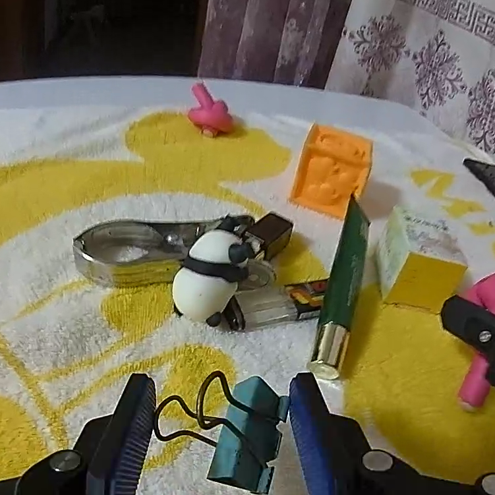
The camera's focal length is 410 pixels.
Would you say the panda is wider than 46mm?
No.
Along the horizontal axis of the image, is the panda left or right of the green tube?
Left.
